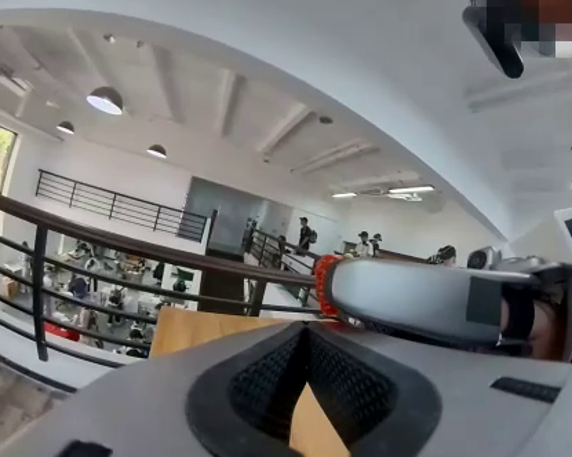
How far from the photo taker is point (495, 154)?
6.895 ft

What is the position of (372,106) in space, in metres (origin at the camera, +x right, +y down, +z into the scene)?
(0.571, -0.824, 1.195)

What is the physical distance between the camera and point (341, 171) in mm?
5488

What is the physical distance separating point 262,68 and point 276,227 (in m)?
5.92

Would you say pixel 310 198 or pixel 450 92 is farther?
pixel 310 198

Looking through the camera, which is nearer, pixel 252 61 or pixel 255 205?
pixel 252 61

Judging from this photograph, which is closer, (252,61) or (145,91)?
(252,61)

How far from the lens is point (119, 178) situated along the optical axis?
490.5 cm

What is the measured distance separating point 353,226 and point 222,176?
168.28 inches

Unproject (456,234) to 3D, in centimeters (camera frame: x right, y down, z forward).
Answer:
(362.8, 16.1, 360.2)

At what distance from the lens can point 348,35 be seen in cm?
113.9

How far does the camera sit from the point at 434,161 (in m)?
1.47

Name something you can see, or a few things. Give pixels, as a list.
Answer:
- railing (37, 231)
- strawberry (324, 287)

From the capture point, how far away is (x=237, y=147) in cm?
598.7

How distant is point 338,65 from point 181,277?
6540mm

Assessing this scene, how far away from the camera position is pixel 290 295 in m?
3.37

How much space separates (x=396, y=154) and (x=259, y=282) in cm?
138.4

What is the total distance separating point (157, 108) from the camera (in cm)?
418.7
